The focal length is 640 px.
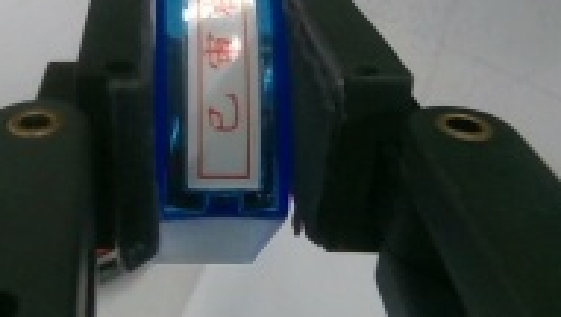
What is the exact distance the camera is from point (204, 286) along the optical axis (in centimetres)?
22.8

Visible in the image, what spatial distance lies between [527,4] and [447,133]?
0.961 ft

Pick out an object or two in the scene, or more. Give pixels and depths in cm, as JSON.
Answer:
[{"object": "stamp", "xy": [218, 92], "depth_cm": 9.3}]

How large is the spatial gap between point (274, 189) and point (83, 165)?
3.4 centimetres

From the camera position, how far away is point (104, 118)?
0.266ft

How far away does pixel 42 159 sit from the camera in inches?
2.73

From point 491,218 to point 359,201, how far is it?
0.087ft

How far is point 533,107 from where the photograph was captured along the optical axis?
12.21 inches

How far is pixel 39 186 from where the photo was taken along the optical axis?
0.215 feet

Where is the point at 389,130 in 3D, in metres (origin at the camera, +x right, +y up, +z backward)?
(0.014, 0.004, -0.089)

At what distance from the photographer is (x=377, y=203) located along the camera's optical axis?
0.09 m

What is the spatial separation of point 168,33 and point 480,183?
47 mm

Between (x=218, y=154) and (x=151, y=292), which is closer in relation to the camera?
(x=218, y=154)

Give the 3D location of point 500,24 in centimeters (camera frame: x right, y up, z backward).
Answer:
(10.7, 6.7, -33.2)

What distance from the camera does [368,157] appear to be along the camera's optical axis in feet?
0.29

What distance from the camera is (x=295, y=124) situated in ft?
0.33

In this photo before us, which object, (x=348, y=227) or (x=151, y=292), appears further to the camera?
(x=151, y=292)

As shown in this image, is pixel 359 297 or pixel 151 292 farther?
pixel 359 297
